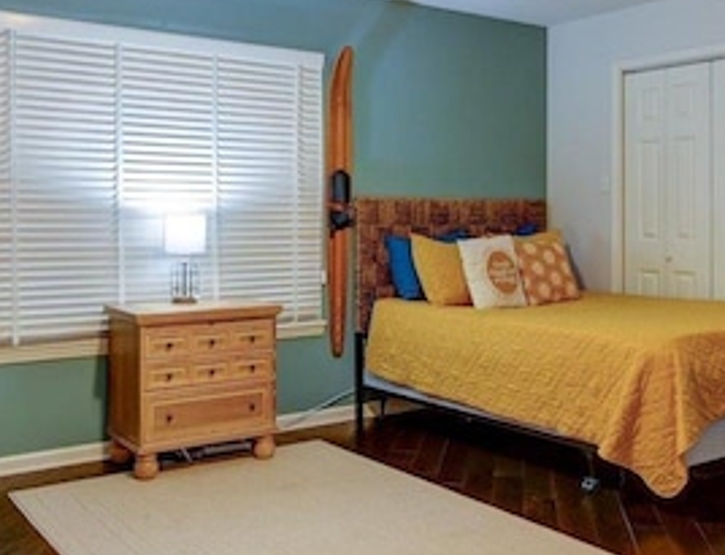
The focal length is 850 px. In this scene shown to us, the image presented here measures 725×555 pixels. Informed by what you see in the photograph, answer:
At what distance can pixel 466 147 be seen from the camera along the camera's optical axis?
5458mm

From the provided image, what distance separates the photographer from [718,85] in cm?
487

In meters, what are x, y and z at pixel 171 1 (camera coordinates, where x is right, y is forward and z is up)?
(-0.98, 4.29, 1.42)

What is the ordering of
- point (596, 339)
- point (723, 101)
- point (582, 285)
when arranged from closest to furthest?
1. point (596, 339)
2. point (723, 101)
3. point (582, 285)

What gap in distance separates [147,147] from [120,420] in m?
1.34

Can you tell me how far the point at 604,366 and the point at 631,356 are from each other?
0.45 feet

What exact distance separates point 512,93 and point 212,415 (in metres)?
3.03

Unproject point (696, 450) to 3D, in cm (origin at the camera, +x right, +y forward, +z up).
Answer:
(134, 345, -69)

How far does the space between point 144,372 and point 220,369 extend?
0.37 meters

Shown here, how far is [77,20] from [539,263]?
2.76m

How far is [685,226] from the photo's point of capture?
5.08 m

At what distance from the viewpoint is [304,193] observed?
189 inches

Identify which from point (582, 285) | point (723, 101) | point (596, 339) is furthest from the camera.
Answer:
point (582, 285)

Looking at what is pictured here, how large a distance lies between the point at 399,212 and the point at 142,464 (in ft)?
7.01

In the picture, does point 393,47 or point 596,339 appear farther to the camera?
point 393,47

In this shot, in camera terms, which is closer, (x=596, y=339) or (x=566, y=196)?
(x=596, y=339)

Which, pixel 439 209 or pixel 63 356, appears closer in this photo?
pixel 63 356

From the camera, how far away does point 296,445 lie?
4.50 metres

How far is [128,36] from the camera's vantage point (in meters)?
4.15

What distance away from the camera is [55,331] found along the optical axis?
4.06 meters

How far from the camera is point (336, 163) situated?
4.87 m

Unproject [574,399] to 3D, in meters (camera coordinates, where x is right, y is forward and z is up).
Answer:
(0.89, 3.60, -0.50)

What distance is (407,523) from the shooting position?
3325 millimetres
